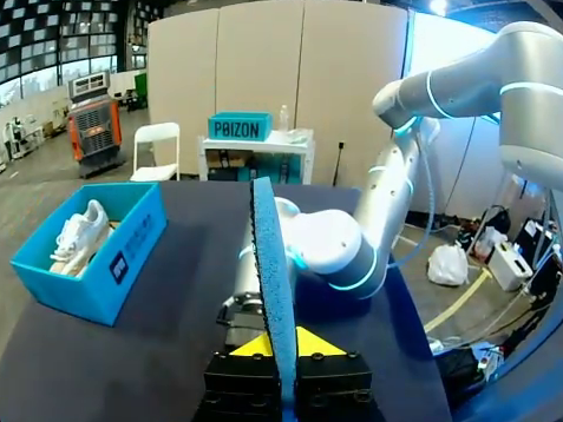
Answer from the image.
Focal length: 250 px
<question>Nearer to camera: point (163,153), or point (79,303)?</question>
<answer>point (79,303)</answer>
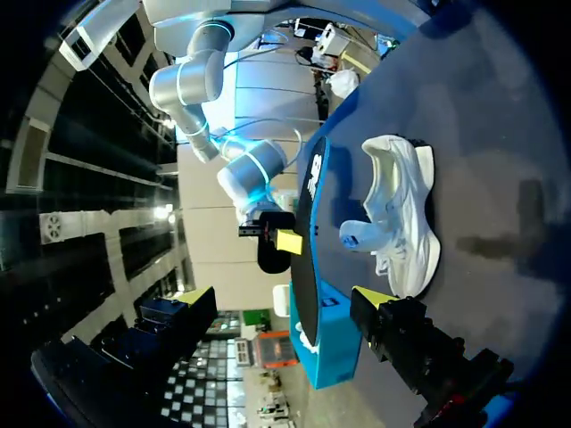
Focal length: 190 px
<question>Nearer to camera: point (352,198), or point (278,137)?</question>
<answer>point (352,198)</answer>
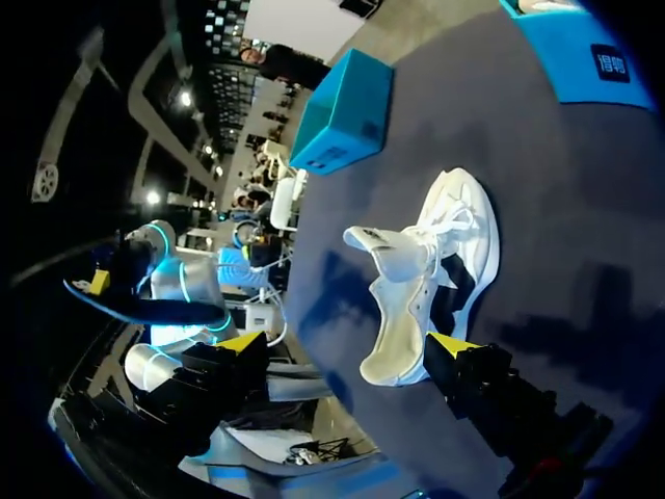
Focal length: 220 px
<question>Nearer to camera: point (217,164), or point (253,285)?</question>
<answer>point (253,285)</answer>
